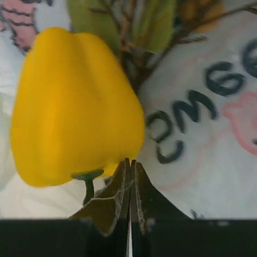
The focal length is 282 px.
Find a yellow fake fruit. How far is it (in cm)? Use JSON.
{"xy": [74, 102], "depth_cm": 13.5}
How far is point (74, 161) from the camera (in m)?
0.134
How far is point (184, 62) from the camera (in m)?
0.177
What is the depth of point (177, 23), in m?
0.167
